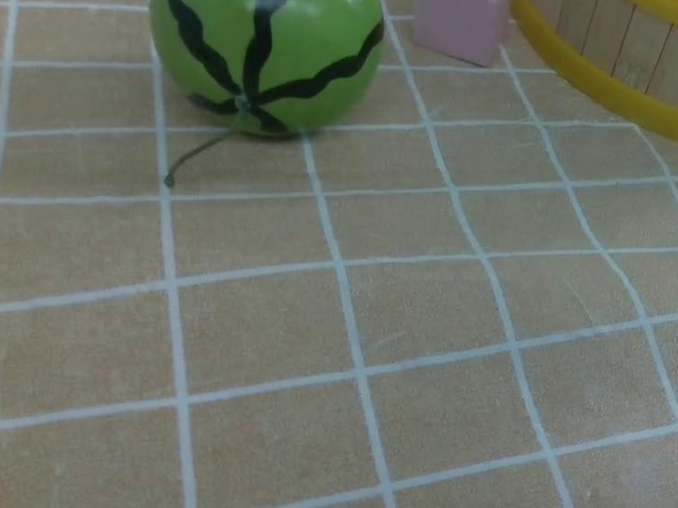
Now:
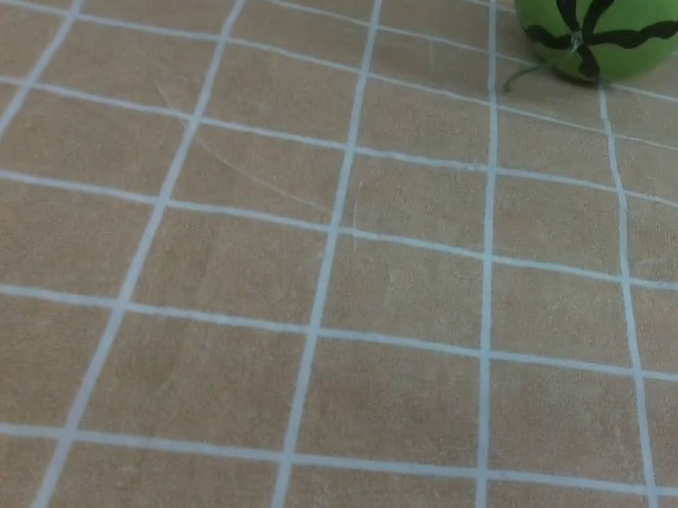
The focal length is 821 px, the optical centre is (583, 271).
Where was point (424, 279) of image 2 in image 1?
[100, 457]
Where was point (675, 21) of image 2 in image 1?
[356, 54]
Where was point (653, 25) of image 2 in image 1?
[330, 67]
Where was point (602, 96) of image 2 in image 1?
[307, 146]
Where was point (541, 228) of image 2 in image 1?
[247, 340]
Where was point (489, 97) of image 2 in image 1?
[160, 190]
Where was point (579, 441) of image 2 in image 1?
out of view
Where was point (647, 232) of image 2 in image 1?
[379, 305]
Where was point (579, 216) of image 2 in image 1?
[293, 310]
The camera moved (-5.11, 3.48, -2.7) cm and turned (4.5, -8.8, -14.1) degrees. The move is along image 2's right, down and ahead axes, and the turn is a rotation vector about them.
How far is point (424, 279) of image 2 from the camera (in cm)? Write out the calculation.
Match in image 1: (100, 457)
Lens distortion: small
With the camera's turn undone = (100, 457) rotated by (-4.5, 8.8, 14.1) degrees = (215, 407)
Parallax in x = 215 − 424 = -209 px
Pixels from centre = 215 − 583 = -368 px
Depth = (focal length × move right − pixels from centre × move ahead) ÷ parallax = (821 × (-5.11) − (-368) × (-2.7)) ÷ (-209) = (-4195.31 − 993.6) ÷ (-209) = -5188.91 ÷ (-209) = 24.8 cm
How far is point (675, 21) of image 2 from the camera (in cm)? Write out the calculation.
Match in image 1: (356, 54)
Lens distortion: small
With the camera's turn undone = (356, 54) rotated by (-4.5, 8.8, 14.1) degrees = (538, 94)
Parallax in x = 538 − 675 = -137 px
Pixels from centre = 538 − 583 = -45 px
Depth = (focal length × move right − pixels from centre × move ahead) ÷ parallax = (821 × (-5.11) − (-45) × (-2.7)) ÷ (-137) = (-4195.31 − 121.5) ÷ (-137) = -4316.81 ÷ (-137) = 31.5 cm
